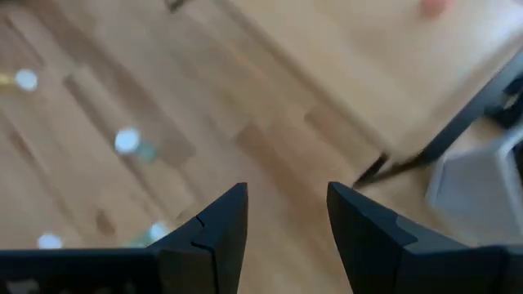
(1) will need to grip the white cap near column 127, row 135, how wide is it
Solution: 3.6cm.
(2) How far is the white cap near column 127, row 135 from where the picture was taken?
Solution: 37.2cm.
